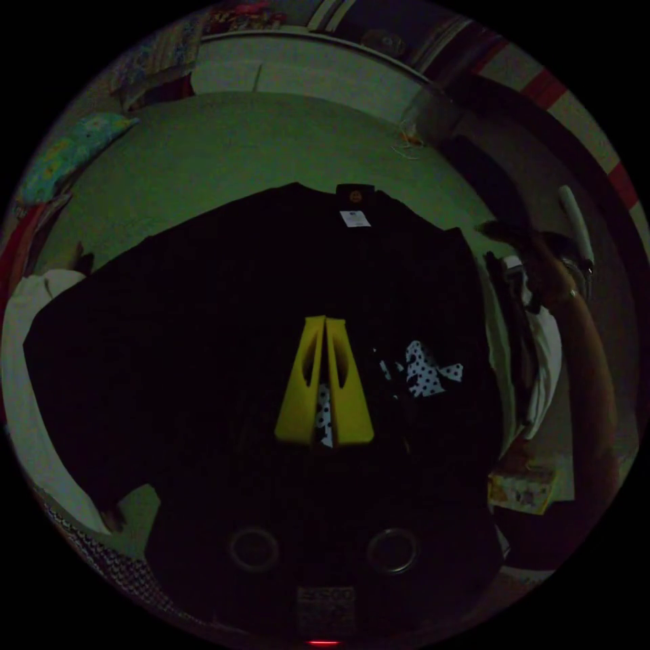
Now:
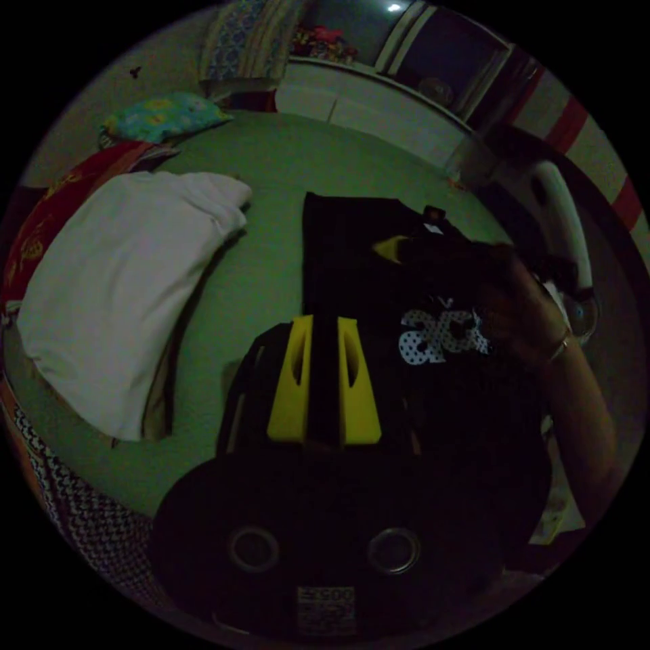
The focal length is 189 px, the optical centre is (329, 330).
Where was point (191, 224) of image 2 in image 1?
out of view
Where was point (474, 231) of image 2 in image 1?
[433, 200]
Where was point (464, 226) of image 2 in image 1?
[418, 195]
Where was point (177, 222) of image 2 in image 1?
out of view
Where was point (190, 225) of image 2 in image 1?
out of view
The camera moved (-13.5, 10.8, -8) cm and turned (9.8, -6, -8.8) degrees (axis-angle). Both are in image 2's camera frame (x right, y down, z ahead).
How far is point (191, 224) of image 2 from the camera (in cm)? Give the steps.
Same point in image 1: out of view, so can't triangulate
Estimated depth ≈ 14.4 cm
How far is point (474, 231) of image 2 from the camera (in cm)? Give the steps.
Same point in image 1: (433, 200)
Lens distortion: too large to triangulate
Estimated depth ≈ 47.0 cm
